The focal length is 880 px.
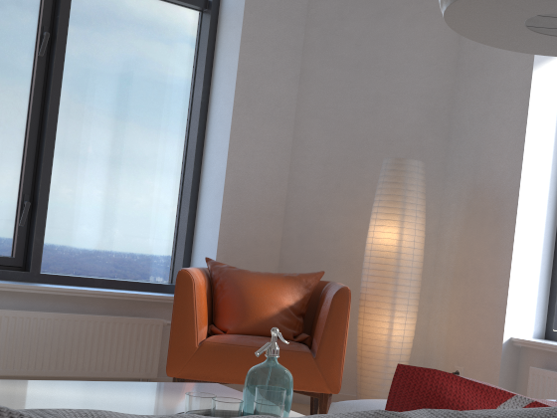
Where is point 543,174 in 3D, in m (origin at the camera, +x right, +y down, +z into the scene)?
(1.52, -0.20, 5.00)

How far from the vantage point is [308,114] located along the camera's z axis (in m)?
5.70

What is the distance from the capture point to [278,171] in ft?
18.6

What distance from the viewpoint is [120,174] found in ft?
18.4

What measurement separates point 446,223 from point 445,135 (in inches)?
21.8

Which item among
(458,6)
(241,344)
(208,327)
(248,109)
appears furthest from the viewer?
(248,109)

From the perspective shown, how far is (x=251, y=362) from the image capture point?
14.2 ft

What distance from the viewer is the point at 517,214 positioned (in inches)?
193

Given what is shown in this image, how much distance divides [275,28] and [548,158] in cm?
189

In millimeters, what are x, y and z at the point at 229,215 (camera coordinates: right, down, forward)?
(-301, 42, 5480)

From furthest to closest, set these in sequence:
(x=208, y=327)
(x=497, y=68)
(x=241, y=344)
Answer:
(x=497, y=68), (x=208, y=327), (x=241, y=344)

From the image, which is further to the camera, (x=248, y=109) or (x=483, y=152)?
(x=248, y=109)

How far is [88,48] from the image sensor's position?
5498 millimetres

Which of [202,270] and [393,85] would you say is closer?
[202,270]

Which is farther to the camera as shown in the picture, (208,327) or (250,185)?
(250,185)

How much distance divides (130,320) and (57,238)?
0.70 m

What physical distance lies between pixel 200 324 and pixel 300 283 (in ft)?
2.26

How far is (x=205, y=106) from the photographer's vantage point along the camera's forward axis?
577 centimetres

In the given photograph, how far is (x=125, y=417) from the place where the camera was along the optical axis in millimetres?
382

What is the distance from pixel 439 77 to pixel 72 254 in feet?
8.24

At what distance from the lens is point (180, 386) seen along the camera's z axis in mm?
2852

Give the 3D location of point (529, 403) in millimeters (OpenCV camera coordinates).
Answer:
(157, 122, 538)

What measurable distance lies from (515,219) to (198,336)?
74.8 inches
